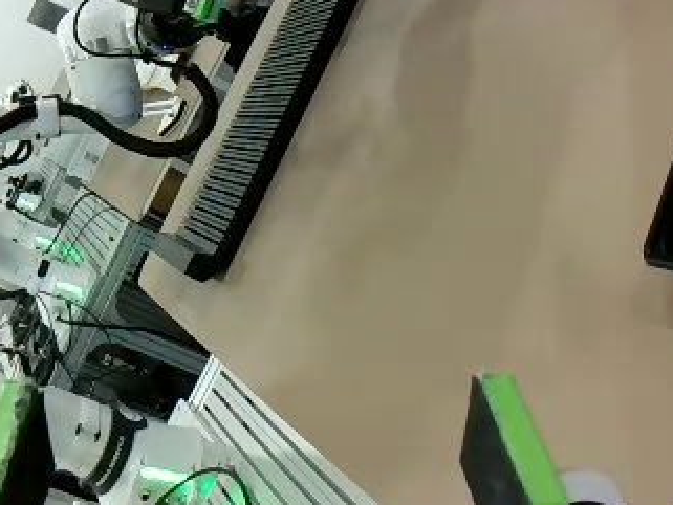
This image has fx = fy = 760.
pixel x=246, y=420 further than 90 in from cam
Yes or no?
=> No.
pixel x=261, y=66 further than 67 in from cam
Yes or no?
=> No.
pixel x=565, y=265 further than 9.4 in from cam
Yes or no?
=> Yes.
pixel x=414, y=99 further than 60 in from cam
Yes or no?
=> No.
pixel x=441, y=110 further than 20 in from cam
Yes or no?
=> Yes.
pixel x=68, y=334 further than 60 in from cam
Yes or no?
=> Yes.
